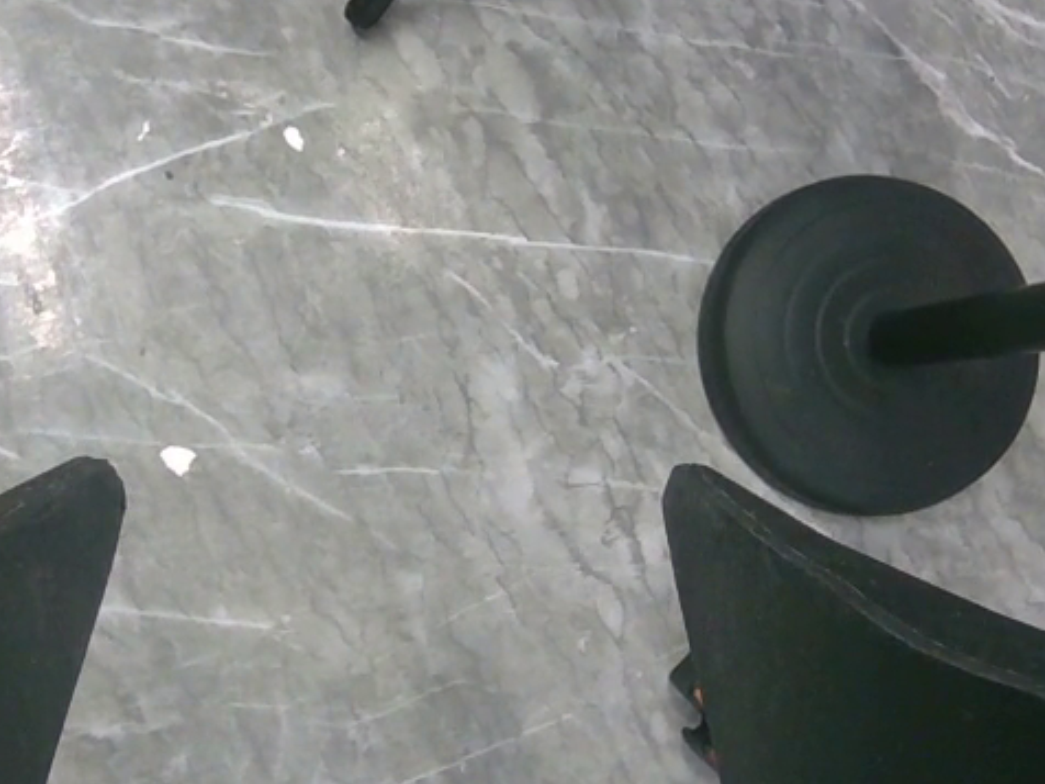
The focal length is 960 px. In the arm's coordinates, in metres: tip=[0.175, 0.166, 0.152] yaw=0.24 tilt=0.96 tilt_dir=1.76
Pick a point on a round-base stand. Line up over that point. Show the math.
Round-base stand: at (866, 435)
Where the gripper would land: (368, 470)
Gap right in the image ≈ 0.154 m
Gap up in the image ≈ 0.011 m
Image right, in the arm's axes = (cos(yaw), sin(yaw)) = (cos(0.24), sin(0.24)) = (0.971, 0.238)
Image up, in the arm's axes = (-sin(yaw), cos(yaw)) = (-0.238, 0.971)
Move = gap right · image right + gap up · image up = 0.154 · (0.971, 0.238) + 0.011 · (-0.238, 0.971) = (0.147, 0.047) m
Goal = tip + move = (0.175, 0.166) + (0.147, 0.047) = (0.322, 0.213) m
Length of the move = √(0.147² + 0.047²) = 0.154 m
Lined up before moving (within 0.02 m)? 0.154 ≥ 0.02, so no
